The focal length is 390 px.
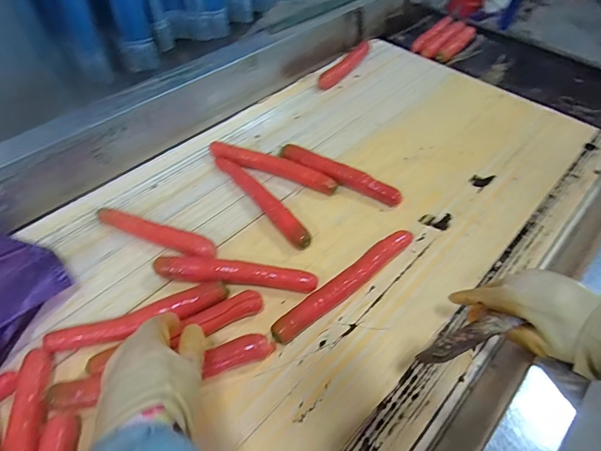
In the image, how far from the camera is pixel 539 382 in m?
0.38

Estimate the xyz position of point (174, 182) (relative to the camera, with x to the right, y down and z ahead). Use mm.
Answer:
(-231, -78, 730)

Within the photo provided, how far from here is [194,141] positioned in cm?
81.3

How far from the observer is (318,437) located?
0.46 m

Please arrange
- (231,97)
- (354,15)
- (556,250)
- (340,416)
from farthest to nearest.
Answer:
(354,15)
(231,97)
(556,250)
(340,416)

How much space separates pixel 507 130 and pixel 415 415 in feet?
2.05

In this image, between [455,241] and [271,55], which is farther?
[271,55]

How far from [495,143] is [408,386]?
527 mm

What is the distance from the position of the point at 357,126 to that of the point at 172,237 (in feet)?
1.44

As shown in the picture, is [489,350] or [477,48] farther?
[477,48]

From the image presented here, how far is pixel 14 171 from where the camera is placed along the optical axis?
2.058ft

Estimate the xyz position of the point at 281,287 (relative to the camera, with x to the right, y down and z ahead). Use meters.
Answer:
(-0.028, 0.090, 0.576)

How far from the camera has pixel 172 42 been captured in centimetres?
153.3

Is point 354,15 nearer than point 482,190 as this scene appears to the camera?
No

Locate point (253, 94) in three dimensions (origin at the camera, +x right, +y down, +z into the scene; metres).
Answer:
(-0.108, -0.301, 0.905)

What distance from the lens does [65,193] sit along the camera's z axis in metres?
0.67

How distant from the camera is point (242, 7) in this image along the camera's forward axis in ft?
5.50

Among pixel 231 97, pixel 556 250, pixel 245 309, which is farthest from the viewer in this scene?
pixel 231 97

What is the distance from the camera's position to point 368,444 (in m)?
0.46

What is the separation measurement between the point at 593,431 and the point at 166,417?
5.550 feet

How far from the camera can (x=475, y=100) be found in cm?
87.4

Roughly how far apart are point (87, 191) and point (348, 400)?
55.5 centimetres

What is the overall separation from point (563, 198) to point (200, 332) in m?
0.67
